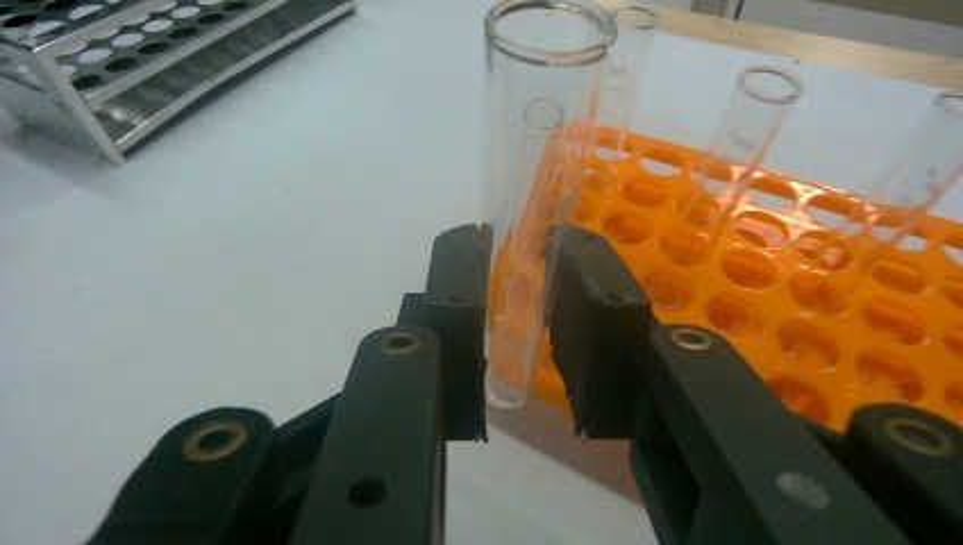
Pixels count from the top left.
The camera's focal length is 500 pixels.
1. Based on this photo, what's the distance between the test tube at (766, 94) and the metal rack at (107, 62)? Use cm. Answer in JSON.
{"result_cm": 33.7}
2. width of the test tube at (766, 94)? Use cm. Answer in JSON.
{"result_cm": 1.5}
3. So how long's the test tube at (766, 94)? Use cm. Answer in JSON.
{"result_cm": 7.0}
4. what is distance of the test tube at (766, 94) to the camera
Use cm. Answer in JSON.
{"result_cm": 12.5}
